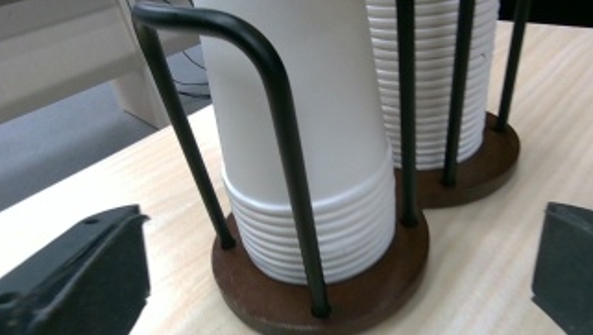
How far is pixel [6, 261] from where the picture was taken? 0.238 m
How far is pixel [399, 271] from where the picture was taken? 0.171 m
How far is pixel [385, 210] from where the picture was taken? 0.169 m
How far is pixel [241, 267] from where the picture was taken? 0.188 m
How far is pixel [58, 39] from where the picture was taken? 1.306 m
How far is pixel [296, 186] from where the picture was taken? 0.119 m
